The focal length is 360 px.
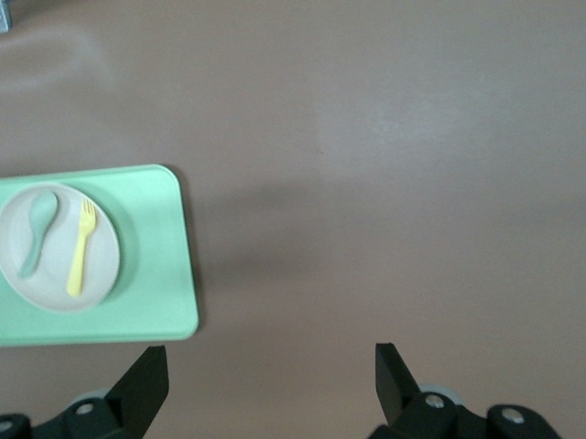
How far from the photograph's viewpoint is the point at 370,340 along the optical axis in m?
0.52

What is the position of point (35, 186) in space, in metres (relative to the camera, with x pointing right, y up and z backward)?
(-0.374, 0.050, -0.504)

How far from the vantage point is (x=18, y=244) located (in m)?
0.54

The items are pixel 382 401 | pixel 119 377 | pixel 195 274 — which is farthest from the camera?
pixel 119 377

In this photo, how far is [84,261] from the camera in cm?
53.9

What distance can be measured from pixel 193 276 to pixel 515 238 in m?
0.46

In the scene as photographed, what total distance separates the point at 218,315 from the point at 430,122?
0.41 meters

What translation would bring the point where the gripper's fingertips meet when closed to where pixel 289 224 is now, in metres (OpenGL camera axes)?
(0.003, 0.055, -0.342)

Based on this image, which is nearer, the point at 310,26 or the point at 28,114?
the point at 310,26

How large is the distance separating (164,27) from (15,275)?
17.24 inches

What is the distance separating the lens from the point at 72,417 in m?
0.10

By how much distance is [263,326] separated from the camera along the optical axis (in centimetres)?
53.6

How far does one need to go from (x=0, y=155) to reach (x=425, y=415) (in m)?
0.67

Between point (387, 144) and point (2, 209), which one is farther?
point (2, 209)

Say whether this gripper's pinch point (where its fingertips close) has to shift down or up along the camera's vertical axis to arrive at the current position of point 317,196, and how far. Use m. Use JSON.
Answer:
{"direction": "up", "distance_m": 0.094}

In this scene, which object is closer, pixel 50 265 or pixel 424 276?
pixel 424 276

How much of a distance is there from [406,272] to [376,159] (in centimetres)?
16.4

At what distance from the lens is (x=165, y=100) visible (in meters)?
0.49

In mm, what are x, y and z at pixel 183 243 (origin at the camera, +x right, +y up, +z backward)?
(-165, -34, -523)

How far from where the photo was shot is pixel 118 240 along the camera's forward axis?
532 mm

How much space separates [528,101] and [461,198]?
145mm

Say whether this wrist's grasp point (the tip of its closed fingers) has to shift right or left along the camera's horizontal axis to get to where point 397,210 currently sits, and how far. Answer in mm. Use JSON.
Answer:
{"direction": "right", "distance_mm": 152}

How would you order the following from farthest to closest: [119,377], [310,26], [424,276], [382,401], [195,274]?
[119,377]
[195,274]
[424,276]
[310,26]
[382,401]

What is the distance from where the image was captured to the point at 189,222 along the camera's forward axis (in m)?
0.52

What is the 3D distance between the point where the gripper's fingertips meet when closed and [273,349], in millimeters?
402

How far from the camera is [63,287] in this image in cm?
54.9

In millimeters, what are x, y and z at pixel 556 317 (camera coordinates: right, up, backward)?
(364, -135, -489)
